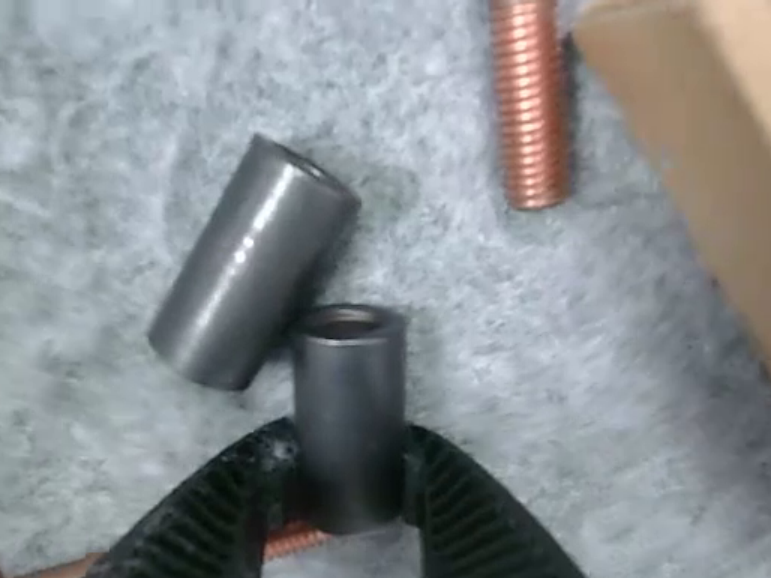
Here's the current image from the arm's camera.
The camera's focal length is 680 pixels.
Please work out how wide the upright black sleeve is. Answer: 1.7 cm
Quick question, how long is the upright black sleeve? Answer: 3.6 cm
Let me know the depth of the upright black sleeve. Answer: 10.0 cm
